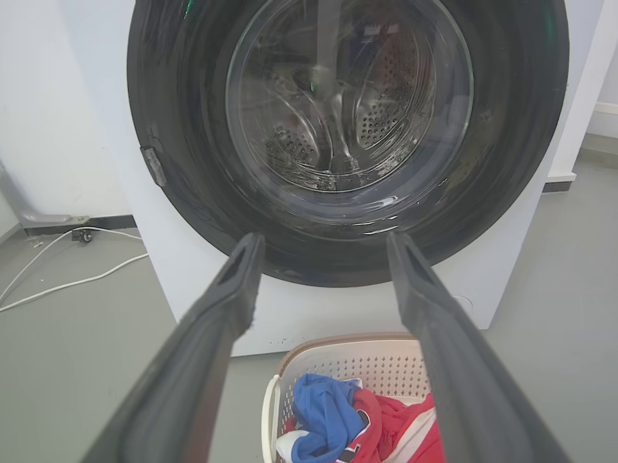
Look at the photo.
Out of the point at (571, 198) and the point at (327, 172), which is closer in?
point at (327, 172)

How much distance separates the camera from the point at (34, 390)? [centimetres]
64.7

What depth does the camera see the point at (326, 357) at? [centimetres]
51.4

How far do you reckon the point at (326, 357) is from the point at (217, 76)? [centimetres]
43.2

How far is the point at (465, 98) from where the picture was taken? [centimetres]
37.6

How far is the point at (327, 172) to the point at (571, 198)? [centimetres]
112.1

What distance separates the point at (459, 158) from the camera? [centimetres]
39.8

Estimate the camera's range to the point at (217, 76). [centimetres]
35.7

